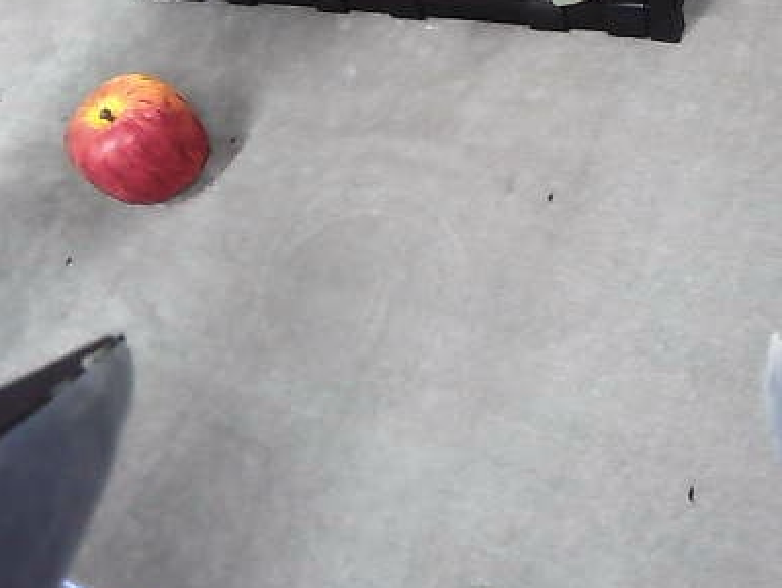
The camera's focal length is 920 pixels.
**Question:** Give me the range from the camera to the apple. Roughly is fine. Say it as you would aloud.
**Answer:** Twenty inches

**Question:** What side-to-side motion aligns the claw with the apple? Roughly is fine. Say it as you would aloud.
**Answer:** Left seven inches

